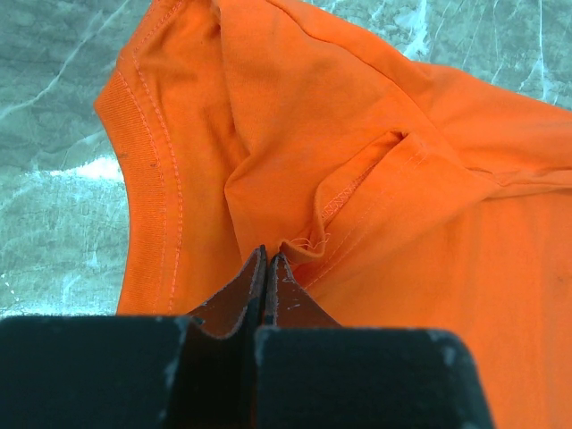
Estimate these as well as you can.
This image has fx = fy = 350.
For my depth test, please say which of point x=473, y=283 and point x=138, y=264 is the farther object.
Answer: Point x=473, y=283
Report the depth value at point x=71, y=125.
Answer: 17.5 centimetres
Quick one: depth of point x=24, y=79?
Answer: 16.9 centimetres
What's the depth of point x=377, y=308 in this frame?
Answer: 22.9 centimetres
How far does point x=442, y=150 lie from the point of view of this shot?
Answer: 22.5 centimetres
